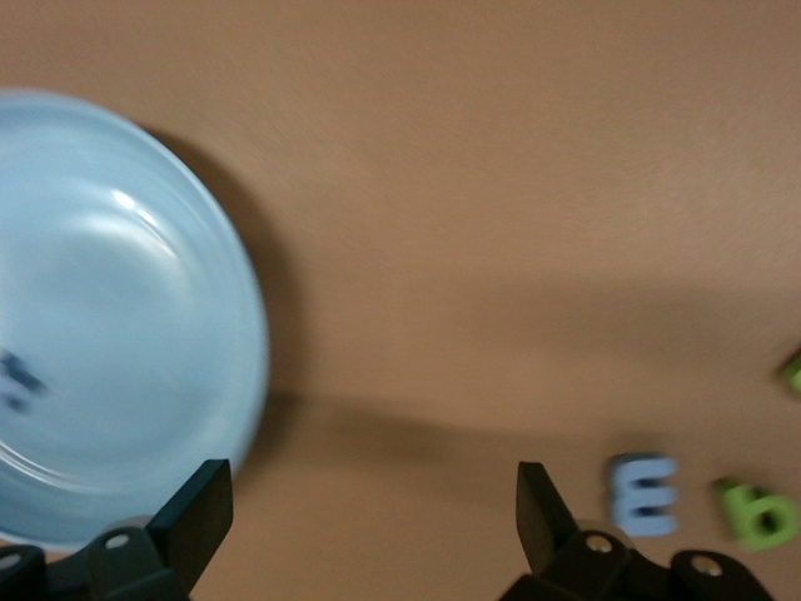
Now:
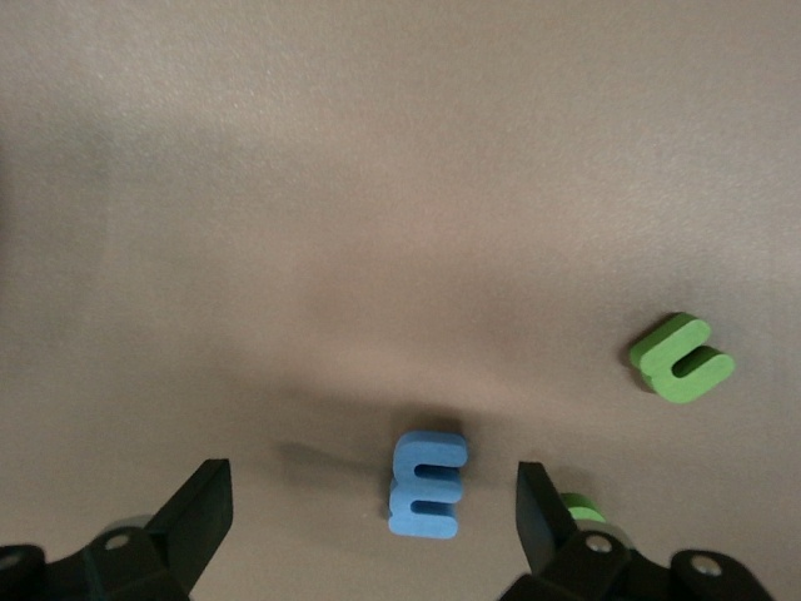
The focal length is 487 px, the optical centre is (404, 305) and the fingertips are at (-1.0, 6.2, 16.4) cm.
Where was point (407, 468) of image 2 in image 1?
[626, 483]
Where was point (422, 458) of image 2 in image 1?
[638, 474]
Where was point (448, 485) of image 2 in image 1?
[662, 492]
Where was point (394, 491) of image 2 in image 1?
[616, 501]
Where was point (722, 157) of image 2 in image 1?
out of view
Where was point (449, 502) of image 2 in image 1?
[665, 505]
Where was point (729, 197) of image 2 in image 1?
out of view
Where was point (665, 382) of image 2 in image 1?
out of view
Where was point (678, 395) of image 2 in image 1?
out of view
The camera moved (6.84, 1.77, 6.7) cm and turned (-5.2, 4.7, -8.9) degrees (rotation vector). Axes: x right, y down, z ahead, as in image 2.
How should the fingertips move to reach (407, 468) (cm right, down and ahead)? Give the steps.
Match in image 1: (626, 483)
Lens distortion: small
Corrected for the turn = (626, 483) rotated by (5.2, -4.7, 8.9) degrees = (549, 457)
Shift in x = 549 - 407 = 142 px
Pixels from centre = 549 - 404 = 145 px
Depth = (focal length * move right - pixels from centre * move ahead) / shift = (487 * 6.84 - 145 * 6.7) / 142 = (3331.08 - 971.5) / 142 = 2359.58 / 142 = 16.6 cm
Right of the camera = (x - centre x) * depth / focal length = (407 - 404) * 16.6 / 487 = 0.1 cm
Down from the camera = (y - centre y) * depth / focal length = (468 - 305) * 16.6 / 487 = 5.6 cm
From the fingertips = (right, down, depth) - fingertips = (0.1, 5.6, 16.6) - (-1.0, 6.2, 16.4) = (1.1, -0.6, 0.2) cm
Between the fingers? yes
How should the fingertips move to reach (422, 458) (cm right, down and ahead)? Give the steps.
Match in image 1: (638, 474)
Lens distortion: small
Corrected for the turn = (638, 474) rotated by (5.2, -4.7, 8.9) degrees = (561, 450)
Shift in x = 561 - 422 = 139 px
Pixels from centre = 561 - 404 = 157 px
Depth = (focal length * move right - pixels from centre * move ahead) / shift = (487 * 6.84 - 157 * 6.7) / 139 = (3331.08 - 1051.9) / 139 = 2279.18 / 139 = 16.4 cm
Right of the camera = (x - centre x) * depth / focal length = (422 - 404) * 16.4 / 487 = 0.6 cm
Down from the camera = (y - centre y) * depth / focal length = (458 - 305) * 16.4 / 487 = 5.2 cm
From the fingertips = (right, down, depth) - fingertips = (0.6, 5.2, 16.4) - (-1.0, 6.2, 16.4) = (1.6, -1.0, 0.0) cm
Between the fingers? maybe
